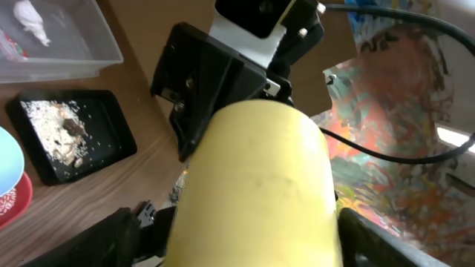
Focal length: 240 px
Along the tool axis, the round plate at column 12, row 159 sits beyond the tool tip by 23.1 centimetres.
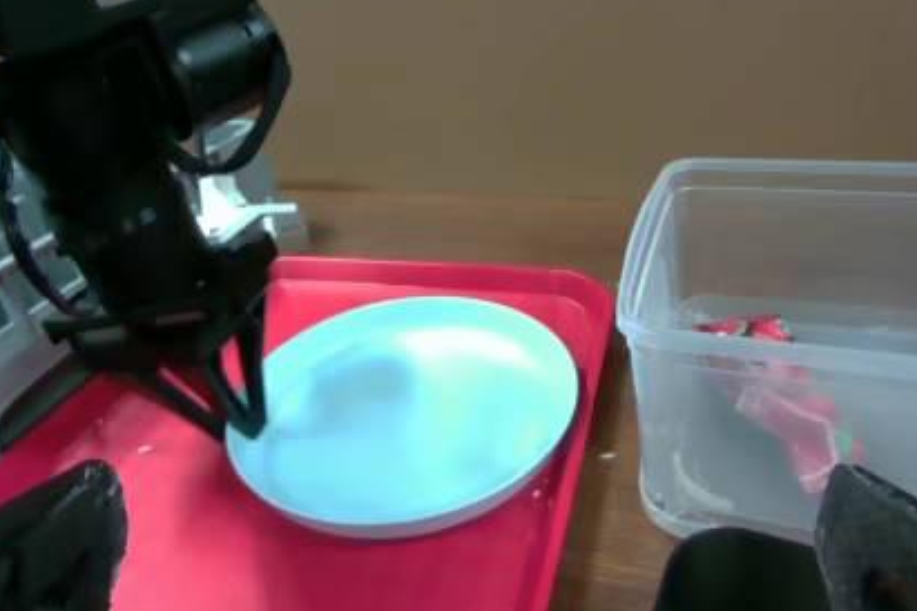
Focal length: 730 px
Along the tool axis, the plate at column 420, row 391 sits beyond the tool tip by 26.4 centimetres.
